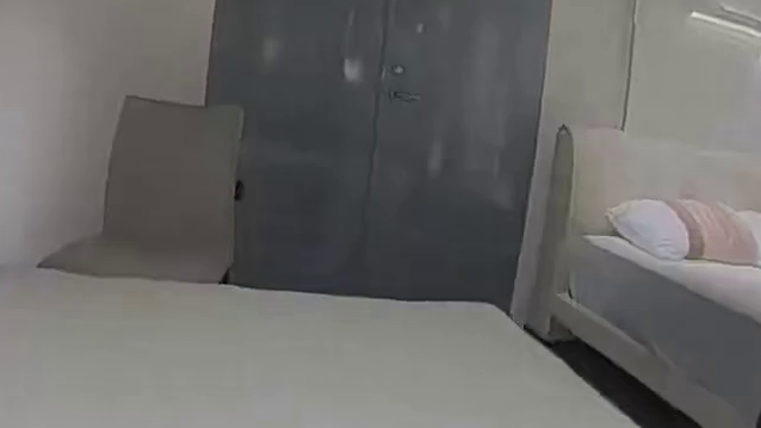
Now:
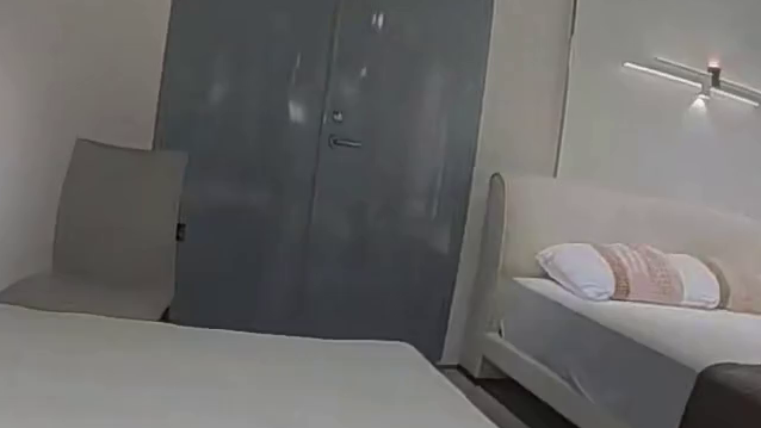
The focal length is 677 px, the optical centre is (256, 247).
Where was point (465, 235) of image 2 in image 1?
[532, 192]
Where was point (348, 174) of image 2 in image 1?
[410, 130]
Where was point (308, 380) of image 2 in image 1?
[391, 350]
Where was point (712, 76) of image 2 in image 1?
out of view
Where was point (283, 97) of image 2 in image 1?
[338, 54]
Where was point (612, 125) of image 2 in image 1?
[680, 78]
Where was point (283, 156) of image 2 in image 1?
[341, 113]
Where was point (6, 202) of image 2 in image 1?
[53, 167]
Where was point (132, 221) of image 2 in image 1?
[187, 181]
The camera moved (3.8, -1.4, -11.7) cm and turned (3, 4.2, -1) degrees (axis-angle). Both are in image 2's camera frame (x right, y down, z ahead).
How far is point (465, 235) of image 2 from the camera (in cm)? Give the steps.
Match in image 1: (532, 192)
Lens distortion: too large to triangulate
Depth: about 306.8 cm
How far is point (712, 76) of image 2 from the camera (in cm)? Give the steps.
Match in image 1: out of view, so can't triangulate
Depth: about 305.2 cm
